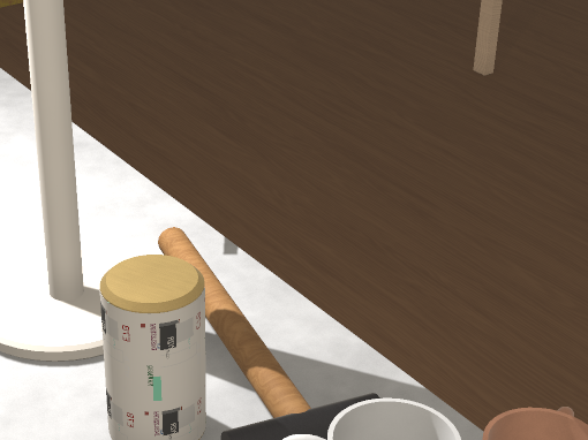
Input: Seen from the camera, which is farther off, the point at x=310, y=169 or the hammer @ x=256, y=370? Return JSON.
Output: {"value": "point at x=310, y=169"}
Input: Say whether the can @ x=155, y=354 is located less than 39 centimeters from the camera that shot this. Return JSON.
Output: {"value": false}
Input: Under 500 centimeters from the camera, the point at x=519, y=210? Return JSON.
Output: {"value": true}
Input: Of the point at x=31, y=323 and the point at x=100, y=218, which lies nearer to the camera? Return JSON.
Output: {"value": "point at x=31, y=323"}
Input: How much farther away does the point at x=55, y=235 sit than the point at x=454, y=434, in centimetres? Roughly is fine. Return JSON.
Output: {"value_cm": 23}
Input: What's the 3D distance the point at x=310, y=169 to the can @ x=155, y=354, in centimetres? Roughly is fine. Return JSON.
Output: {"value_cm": 197}
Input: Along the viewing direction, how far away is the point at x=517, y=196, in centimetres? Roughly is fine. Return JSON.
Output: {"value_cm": 259}
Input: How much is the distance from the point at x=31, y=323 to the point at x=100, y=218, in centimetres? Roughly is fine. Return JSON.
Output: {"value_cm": 19}
